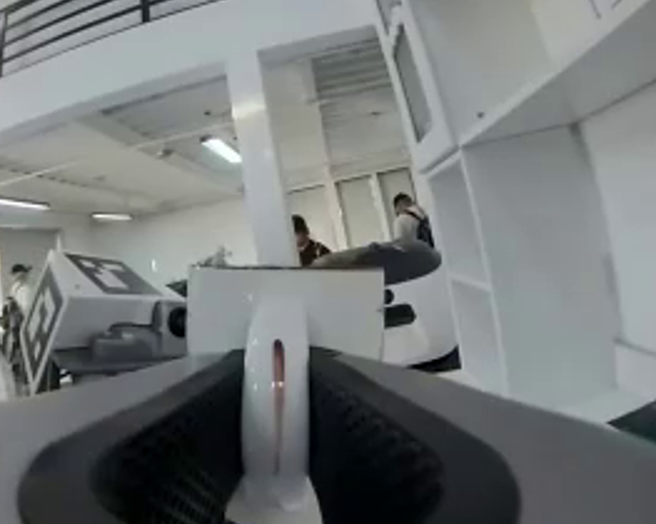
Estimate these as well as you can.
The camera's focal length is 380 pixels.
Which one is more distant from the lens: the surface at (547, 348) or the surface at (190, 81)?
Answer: the surface at (190, 81)
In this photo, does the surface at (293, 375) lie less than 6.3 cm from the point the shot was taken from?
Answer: no
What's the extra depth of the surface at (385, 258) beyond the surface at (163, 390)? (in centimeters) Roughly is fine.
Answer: around 126 cm
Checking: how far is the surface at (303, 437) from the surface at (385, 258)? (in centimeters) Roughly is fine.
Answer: around 126 cm
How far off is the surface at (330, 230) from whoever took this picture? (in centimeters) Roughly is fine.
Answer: around 566 cm
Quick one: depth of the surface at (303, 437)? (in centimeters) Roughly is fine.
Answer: around 11 cm
